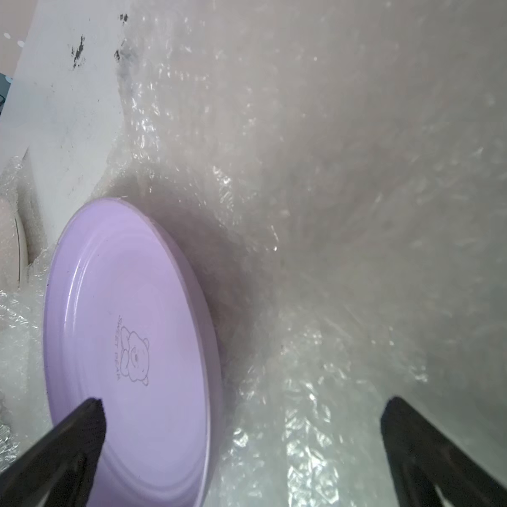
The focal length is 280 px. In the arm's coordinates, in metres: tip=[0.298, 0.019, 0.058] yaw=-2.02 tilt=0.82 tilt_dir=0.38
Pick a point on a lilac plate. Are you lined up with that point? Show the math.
Lilac plate: at (129, 333)
Where the gripper would land if lowered straight down: (306, 374)
Error right in the image ≈ -0.136 m
Error up in the image ≈ 0.000 m
Image right, in the arm's axes = (cos(yaw), sin(yaw)) = (cos(-2.02), sin(-2.02)) = (-0.434, -0.901)
Image up, in the arm's axes = (-sin(yaw), cos(yaw)) = (0.901, -0.434)
Move = error right × image right + error up × image up = -0.136 × (-0.434, -0.901) + 0.000 × (0.901, -0.434) = (0.059, 0.123) m
Target = tip + move = (0.298, 0.019) + (0.059, 0.123) = (0.357, 0.142) m
Length of the move = √(0.059² + 0.123²) = 0.136 m
Lined up (within 0.02 m)? 0.136 ≥ 0.02, so no
